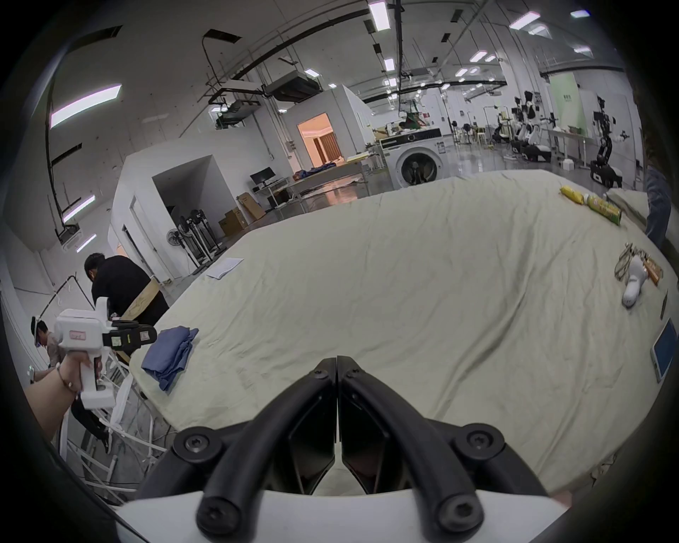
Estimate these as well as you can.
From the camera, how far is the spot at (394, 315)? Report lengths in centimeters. 34.1
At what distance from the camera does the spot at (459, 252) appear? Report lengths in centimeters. 40.4
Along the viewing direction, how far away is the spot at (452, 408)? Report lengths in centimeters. 18.5
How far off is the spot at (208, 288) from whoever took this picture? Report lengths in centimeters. 74.1
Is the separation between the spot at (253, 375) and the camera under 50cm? yes
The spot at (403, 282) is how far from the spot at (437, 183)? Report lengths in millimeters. 720
